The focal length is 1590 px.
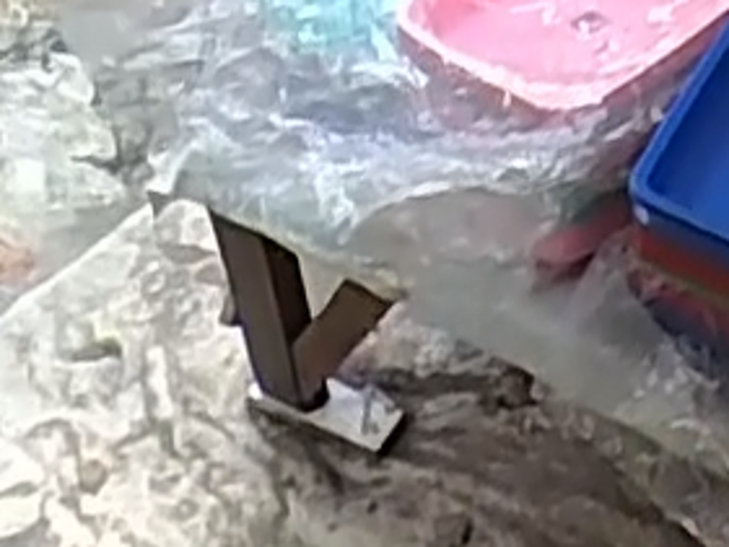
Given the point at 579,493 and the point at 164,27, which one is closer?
the point at 164,27

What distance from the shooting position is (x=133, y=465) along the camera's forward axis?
1766 millimetres

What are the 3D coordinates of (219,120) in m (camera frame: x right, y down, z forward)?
(-0.116, -0.123, 1.291)

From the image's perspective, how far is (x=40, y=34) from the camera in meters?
2.231

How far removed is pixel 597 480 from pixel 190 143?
0.588 metres

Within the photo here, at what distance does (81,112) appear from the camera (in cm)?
210.7

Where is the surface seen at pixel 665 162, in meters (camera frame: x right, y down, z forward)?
(0.219, -0.081, 1.141)

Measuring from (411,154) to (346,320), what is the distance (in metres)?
0.420

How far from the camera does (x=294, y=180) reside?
1290mm

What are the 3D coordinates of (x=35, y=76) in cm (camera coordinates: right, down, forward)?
(-44.2, -26.7, 218.8)

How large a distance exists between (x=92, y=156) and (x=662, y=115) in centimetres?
103.8

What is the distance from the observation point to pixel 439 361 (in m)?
1.841

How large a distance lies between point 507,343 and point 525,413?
42.2 centimetres

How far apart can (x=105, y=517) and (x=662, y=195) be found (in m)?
0.828

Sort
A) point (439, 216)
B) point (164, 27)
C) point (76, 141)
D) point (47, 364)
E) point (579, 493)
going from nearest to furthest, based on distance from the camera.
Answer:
point (439, 216) < point (164, 27) < point (579, 493) < point (47, 364) < point (76, 141)

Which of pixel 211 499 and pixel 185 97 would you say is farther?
pixel 211 499

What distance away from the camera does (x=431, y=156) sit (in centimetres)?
122.2

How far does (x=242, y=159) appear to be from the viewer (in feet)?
4.371

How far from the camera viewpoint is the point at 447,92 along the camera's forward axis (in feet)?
4.106

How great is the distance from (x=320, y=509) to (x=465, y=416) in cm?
19.1

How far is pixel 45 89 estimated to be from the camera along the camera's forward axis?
216.0 cm

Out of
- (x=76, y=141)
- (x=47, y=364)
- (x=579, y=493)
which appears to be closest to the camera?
(x=579, y=493)

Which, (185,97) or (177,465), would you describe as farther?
(177,465)
